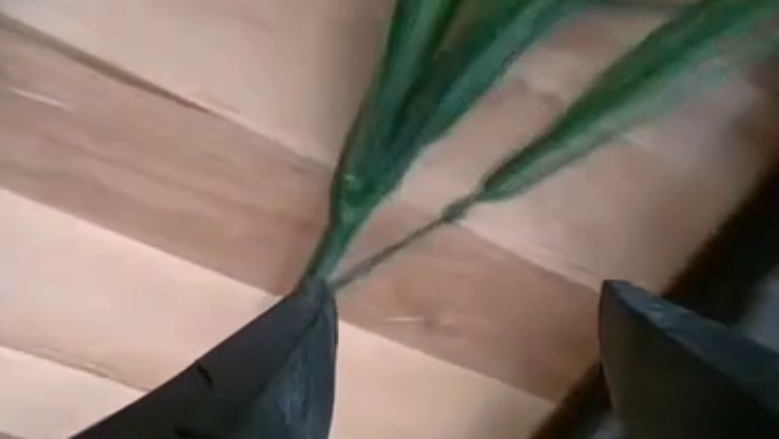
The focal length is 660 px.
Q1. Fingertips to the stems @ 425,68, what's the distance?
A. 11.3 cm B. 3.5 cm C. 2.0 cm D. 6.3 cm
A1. D. 6.3 cm

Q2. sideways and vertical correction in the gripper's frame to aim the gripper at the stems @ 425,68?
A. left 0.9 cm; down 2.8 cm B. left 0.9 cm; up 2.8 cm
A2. B. left 0.9 cm; up 2.8 cm

